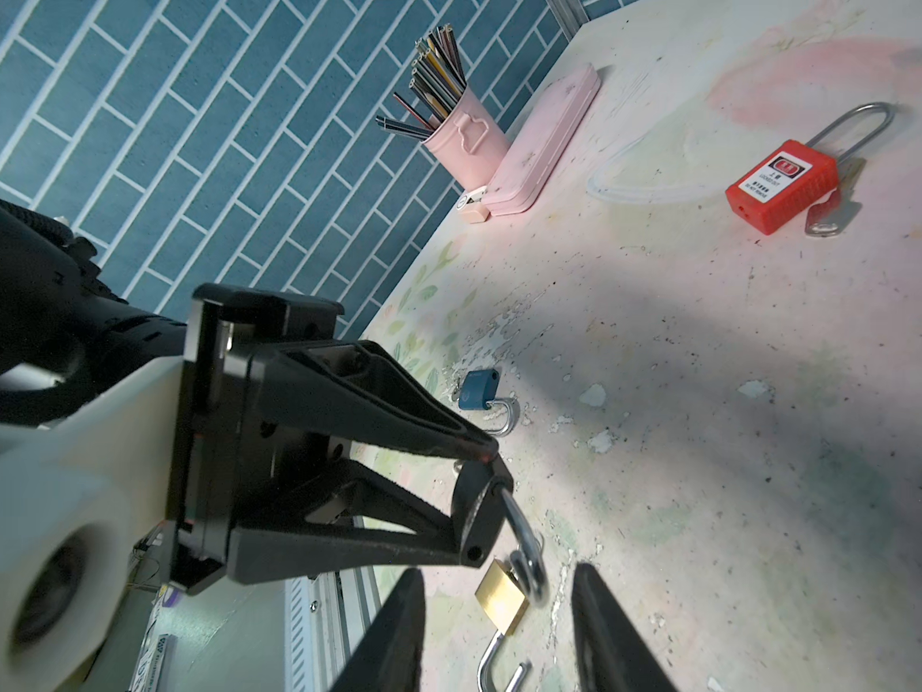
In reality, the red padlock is three centimetres wide.
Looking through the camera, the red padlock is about twenty-four centimetres away.
